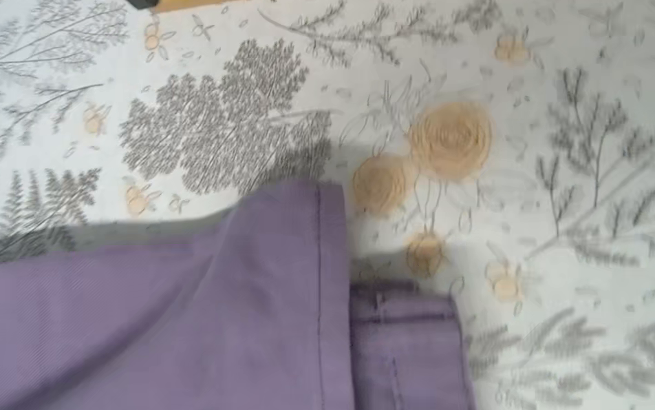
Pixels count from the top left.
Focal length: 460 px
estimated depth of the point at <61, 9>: 29.7 cm.
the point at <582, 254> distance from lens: 21.7 cm.
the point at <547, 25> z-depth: 23.4 cm.
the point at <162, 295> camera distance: 24.5 cm.
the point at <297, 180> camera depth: 22.8 cm.
